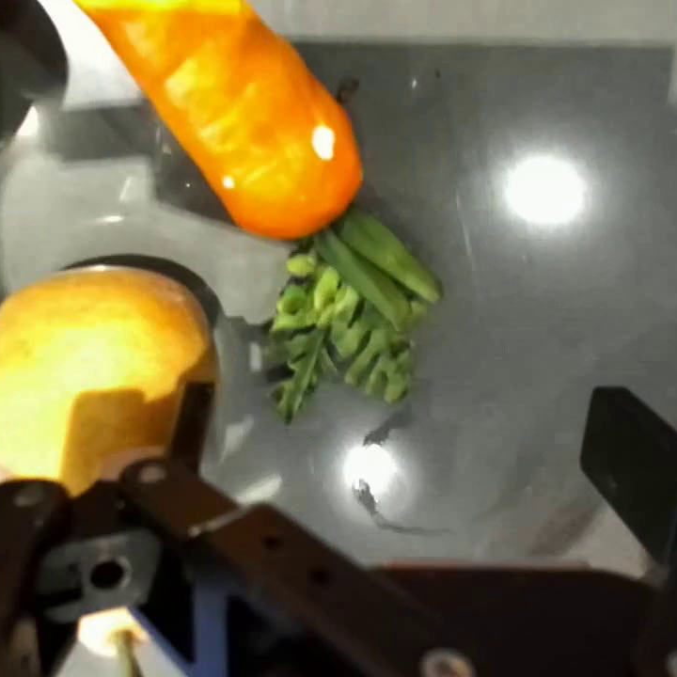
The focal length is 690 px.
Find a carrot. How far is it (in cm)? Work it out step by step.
Location: (253, 116)
Endpoints: (173, 133), (292, 47)
Size in pixels = sqrt((292 - 173)**2 + (133 - 47)**2) = 147 px
Actual size ~ 3.5 cm
Depth = focal length * actual size / size in pixels = 690 * 3.5 / 147 = 16.4 cm
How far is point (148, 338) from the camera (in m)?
0.165
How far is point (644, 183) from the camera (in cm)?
22.1
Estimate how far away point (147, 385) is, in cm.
16.1
